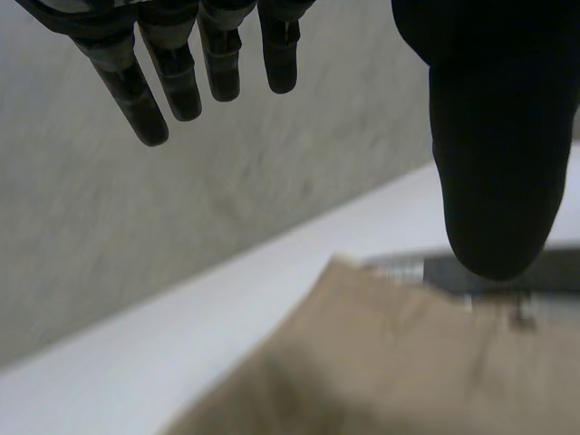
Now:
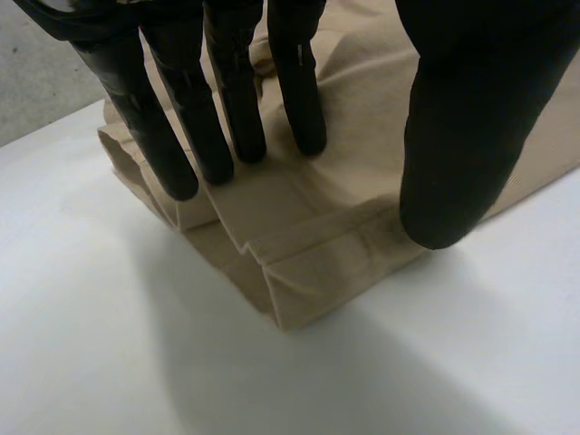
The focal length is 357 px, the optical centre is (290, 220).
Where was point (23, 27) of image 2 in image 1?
[109, 246]
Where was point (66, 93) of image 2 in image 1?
[130, 292]
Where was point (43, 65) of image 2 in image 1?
[117, 272]
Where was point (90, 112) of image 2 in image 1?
[144, 315]
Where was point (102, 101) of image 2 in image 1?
[158, 299]
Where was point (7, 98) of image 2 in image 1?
[84, 298]
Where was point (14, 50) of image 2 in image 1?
[99, 263]
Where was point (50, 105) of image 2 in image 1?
[115, 302]
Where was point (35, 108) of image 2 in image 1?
[104, 305]
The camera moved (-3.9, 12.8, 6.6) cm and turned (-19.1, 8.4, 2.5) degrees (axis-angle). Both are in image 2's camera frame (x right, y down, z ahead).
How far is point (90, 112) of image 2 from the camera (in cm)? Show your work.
Match in image 1: (144, 315)
Lens distortion: small
Corrected for the turn = (144, 315) rotated by (19.1, -8.4, -2.5) degrees = (87, 204)
Disparity in y = 204 − 112 = 92 px
Pixels from centre = 204 − 220 = -16 px
Depth = (focal length × move down − pixels from centre × move ahead) / disparity = (357 × 12.8 − (-16) × 6.6) / 92 = (4569.6 − (-105.6)) / 92 = 4675.2 / 92 = 50.8 cm
